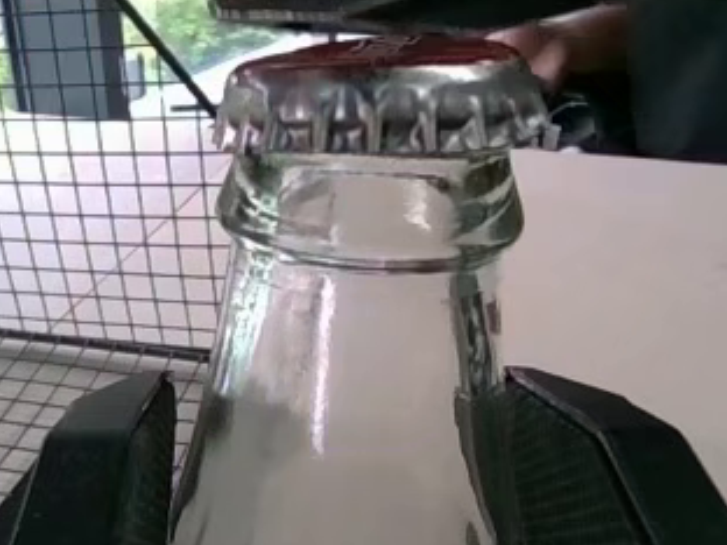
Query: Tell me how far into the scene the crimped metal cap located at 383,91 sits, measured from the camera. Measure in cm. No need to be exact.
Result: 9 centimeters.
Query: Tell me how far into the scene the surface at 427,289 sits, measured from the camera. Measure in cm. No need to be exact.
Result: 9 centimeters.
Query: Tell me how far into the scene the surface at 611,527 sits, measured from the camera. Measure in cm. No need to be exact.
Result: 7 centimeters.
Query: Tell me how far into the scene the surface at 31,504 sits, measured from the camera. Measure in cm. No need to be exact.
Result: 7 centimeters.
